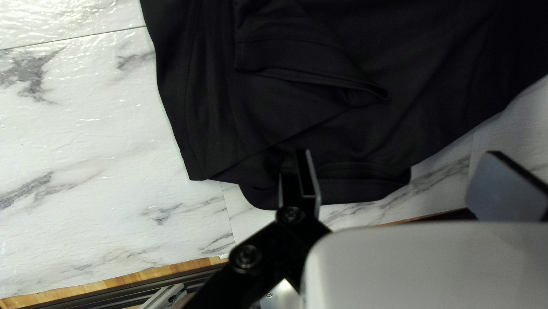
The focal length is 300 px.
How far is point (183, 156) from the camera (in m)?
0.31
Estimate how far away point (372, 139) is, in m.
0.33
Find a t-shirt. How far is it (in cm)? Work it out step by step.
Pixel: (353, 137)
Edges: (163, 105), (507, 105)
Size in pixels = 507 - 163 = 344 px
Physical size ≈ 36.7 cm
Depth = focal length · physical size / size in pixels = 300 · 36.7 / 344 = 32.0 cm
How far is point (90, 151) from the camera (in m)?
0.31
